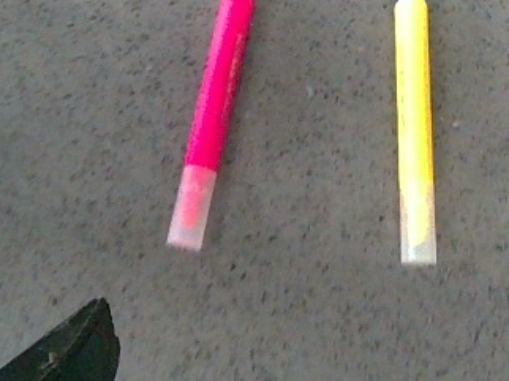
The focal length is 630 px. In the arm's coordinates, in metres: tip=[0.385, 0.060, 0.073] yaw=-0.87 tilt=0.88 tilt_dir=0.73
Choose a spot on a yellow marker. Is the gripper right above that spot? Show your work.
Yellow marker: pixel (410, 10)
Going straight down, the gripper lands at: (338, 379)
Error right in the image ≈ 0.034 m
Error up in the image ≈ 0.172 m
Image right, in the arm's axes = (cos(yaw), sin(yaw)) = (cos(-0.87), sin(-0.87)) = (0.645, -0.764)
Image up, in the arm's axes = (-sin(yaw), cos(yaw)) = (0.764, 0.645)
Move = error right × image right + error up × image up = 0.034 × (0.645, -0.764) + 0.172 × (0.764, 0.645) = (0.153, 0.085) m
Goal = tip + move = (0.385, 0.060) + (0.153, 0.085) = (0.538, 0.145) m
Distance to move = √(0.153² + 0.085²) = 0.175 m
Lined up (within 0.02 m)? 0.175 ≥ 0.02, so no
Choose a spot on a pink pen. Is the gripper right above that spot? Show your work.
Pink pen: pixel (223, 68)
Going straight down, the gripper lands at: (338, 379)
Error right in the image ≈ -0.055 m
Error up in the image ≈ 0.138 m
Image right, in the arm's axes = (cos(yaw), sin(yaw)) = (cos(-0.87), sin(-0.87)) = (0.645, -0.764)
Image up, in the arm's axes = (-sin(yaw), cos(yaw)) = (0.764, 0.645)
Move = error right × image right + error up × image up = -0.055 × (0.645, -0.764) + 0.138 × (0.764, 0.645) = (0.070, 0.131) m
Goal = tip + move = (0.385, 0.060) + (0.070, 0.131) = (0.455, 0.191) m
Distance to move = √(0.070² + 0.131²) = 0.149 m
Lined up (within 0.02 m)? 0.149 ≥ 0.02, so no
